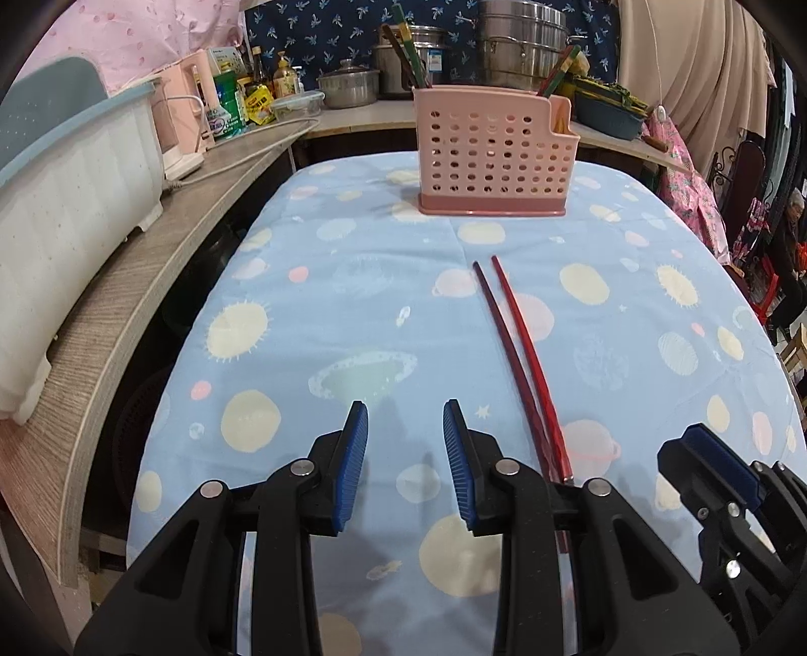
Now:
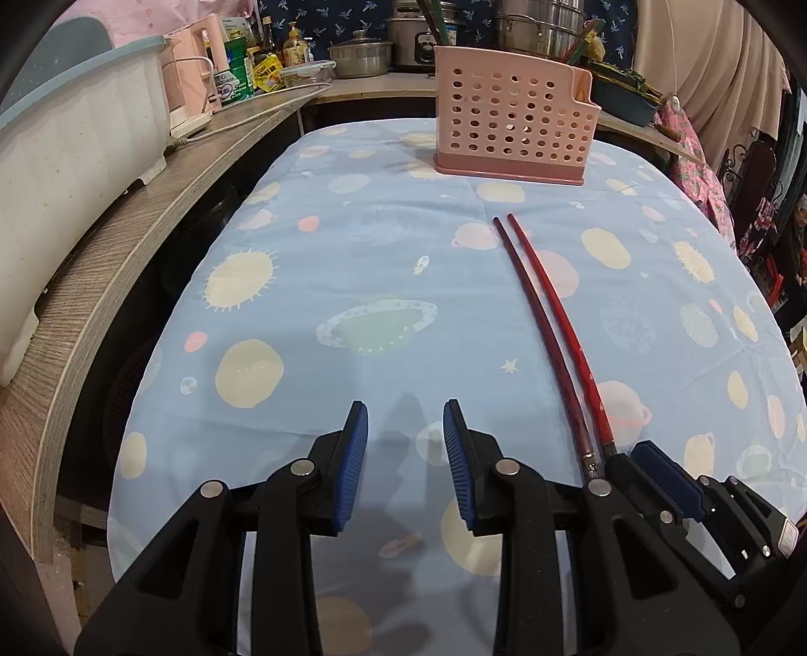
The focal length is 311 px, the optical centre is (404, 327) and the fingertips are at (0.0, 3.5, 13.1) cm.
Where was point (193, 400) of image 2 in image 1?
[202, 444]
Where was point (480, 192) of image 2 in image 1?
[461, 234]
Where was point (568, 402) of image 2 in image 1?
[538, 442]
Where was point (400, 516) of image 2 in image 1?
[382, 546]
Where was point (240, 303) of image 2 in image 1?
[239, 354]
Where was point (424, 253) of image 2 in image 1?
[405, 304]
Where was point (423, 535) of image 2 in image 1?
[403, 563]
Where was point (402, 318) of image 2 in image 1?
[384, 369]
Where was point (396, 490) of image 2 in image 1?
[379, 523]
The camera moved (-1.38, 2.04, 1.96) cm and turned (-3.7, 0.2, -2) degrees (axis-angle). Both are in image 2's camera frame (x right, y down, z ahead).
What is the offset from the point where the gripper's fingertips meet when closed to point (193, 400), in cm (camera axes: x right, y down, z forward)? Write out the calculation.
In image 1: (202, 444)
Lens distortion: too large to triangulate
Estimated depth ≈ 16.0 cm
Right of the camera ≈ -13.4 cm
Down from the camera ≈ 4.6 cm
From the fingertips = (right, down, depth) − fingertips = (-13.4, 4.6, 16.0) − (0.0, 3.5, 13.1) = (-13.4, 1.1, 2.9) cm
Between the fingers? no
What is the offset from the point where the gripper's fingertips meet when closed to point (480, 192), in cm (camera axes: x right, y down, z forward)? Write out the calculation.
In image 1: (461, 234)
Lens distortion: too large to triangulate
Estimated depth ≈ 28.1 cm
Right of the camera ≈ 7.5 cm
Down from the camera ≈ -13.4 cm
From the fingertips = (right, down, depth) − fingertips = (7.5, -13.4, 28.1) − (0.0, 3.5, 13.1) = (7.5, -16.9, 15.0) cm
Between the fingers? no
